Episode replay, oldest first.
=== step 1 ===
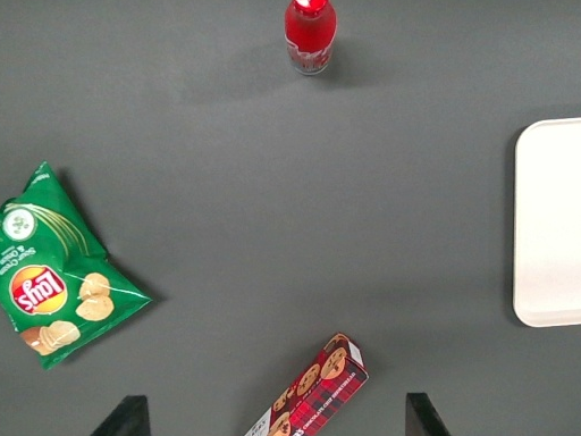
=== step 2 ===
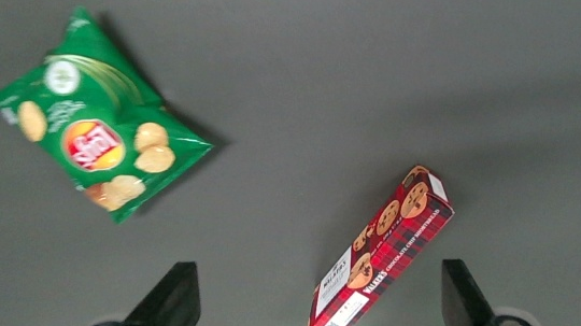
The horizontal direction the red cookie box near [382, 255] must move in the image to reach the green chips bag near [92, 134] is left.
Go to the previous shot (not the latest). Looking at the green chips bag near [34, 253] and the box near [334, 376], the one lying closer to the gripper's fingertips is the box.
